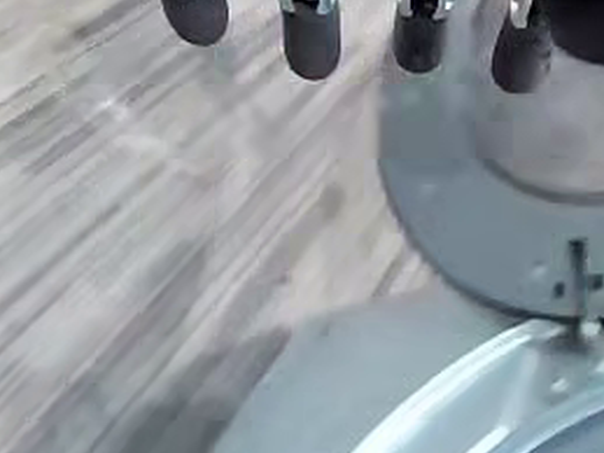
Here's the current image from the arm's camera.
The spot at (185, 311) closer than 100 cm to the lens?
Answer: Yes
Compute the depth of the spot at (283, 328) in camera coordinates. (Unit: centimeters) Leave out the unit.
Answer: 68.0
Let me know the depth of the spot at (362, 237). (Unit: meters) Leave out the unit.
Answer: 0.757
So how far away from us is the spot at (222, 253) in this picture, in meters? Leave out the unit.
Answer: 0.660
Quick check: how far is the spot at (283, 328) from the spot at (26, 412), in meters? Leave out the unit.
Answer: 0.211
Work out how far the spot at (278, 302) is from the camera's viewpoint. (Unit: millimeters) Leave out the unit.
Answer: 682
